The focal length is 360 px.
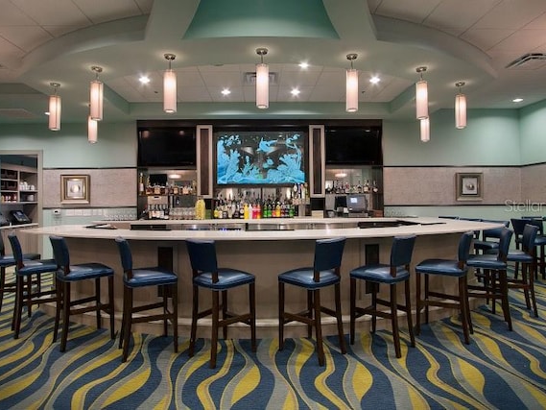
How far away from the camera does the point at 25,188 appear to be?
9.17m

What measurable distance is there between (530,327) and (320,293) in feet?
7.43

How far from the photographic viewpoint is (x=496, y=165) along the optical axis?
296 inches

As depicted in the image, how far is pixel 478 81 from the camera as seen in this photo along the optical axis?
5.07m

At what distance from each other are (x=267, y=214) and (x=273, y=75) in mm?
2783

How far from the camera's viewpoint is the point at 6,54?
14.9 ft

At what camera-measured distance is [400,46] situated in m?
3.98

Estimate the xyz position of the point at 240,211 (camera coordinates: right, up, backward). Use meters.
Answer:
(-0.66, -0.14, -7.19)

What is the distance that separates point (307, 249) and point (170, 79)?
7.78 ft

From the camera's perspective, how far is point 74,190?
23.8 ft

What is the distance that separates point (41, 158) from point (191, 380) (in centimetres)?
656

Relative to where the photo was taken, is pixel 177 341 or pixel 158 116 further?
pixel 158 116

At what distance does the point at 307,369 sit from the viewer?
2860 mm

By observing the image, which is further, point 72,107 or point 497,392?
point 72,107

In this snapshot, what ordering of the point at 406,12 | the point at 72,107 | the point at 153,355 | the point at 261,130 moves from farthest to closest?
the point at 261,130 > the point at 72,107 > the point at 406,12 > the point at 153,355

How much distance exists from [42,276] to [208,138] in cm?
411

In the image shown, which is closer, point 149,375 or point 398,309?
point 149,375

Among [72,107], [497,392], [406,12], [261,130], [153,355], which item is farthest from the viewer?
[261,130]

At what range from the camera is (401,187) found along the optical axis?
24.4 ft

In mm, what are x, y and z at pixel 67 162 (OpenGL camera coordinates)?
(-4239, 871, -7291)

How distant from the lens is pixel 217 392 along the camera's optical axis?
2.54 metres

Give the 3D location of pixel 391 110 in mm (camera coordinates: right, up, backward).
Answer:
(2292, 1814, -6878)

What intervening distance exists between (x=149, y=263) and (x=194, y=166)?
12.4ft
